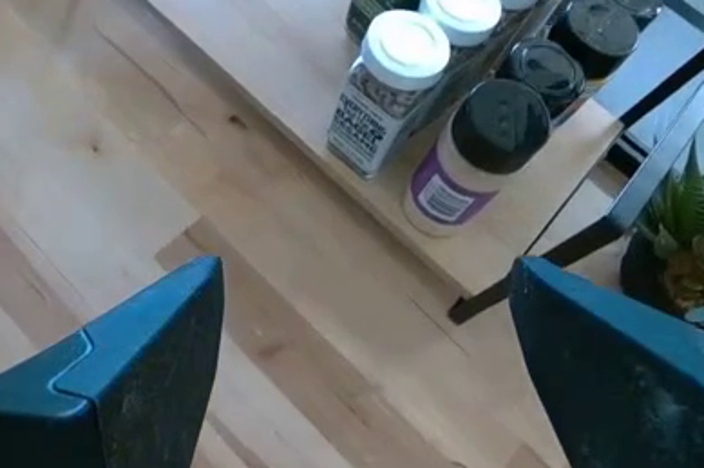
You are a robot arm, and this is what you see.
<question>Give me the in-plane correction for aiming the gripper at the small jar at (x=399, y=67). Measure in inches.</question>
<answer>Right by 1.2in / up by 0.2in</answer>
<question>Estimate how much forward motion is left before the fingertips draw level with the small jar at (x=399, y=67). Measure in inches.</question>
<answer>7.9in</answer>
